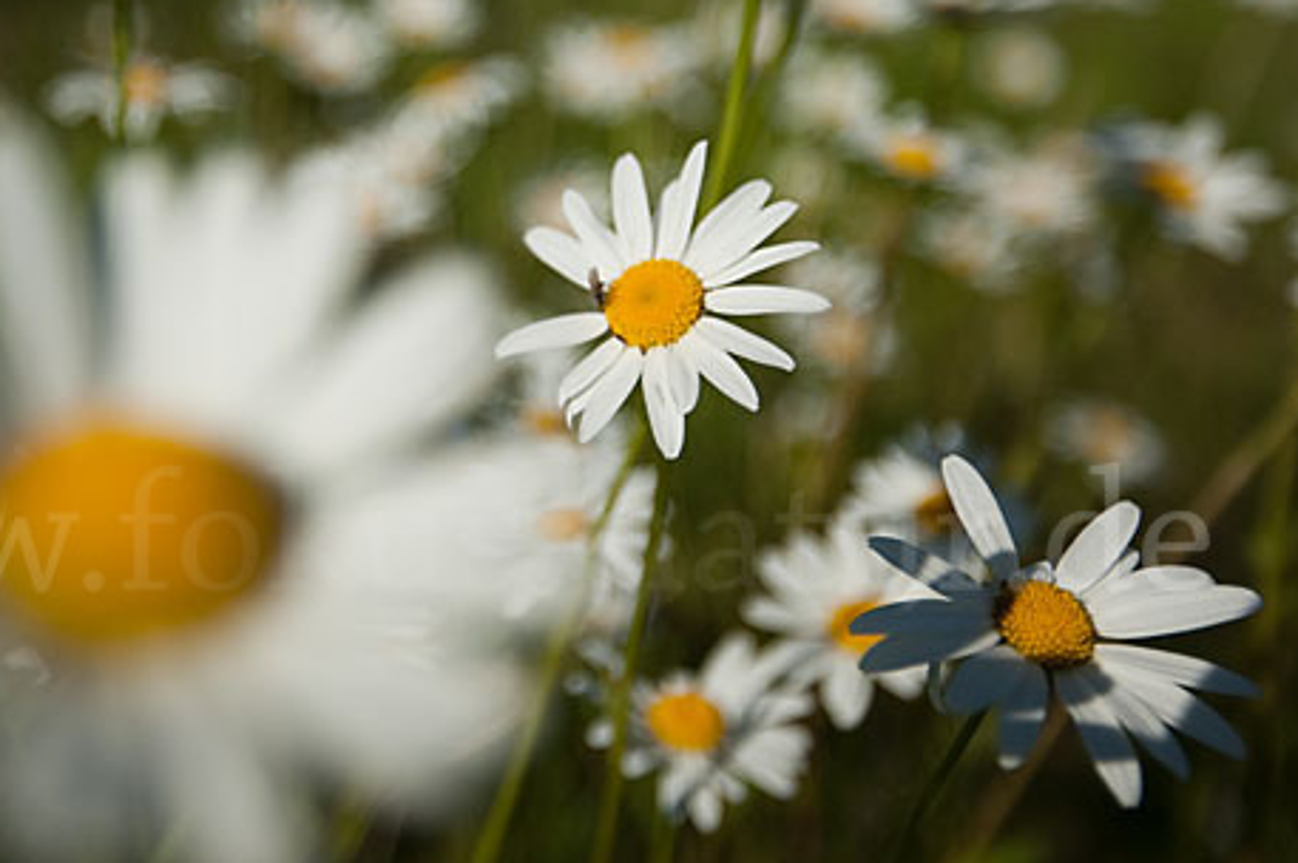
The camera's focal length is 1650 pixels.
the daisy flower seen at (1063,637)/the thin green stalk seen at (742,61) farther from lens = thin green stalk
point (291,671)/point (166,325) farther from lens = point (166,325)
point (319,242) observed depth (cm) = 18.4
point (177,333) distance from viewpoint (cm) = 19.2
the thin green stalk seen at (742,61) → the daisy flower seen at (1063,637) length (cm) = 8.7
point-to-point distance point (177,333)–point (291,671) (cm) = 4.7
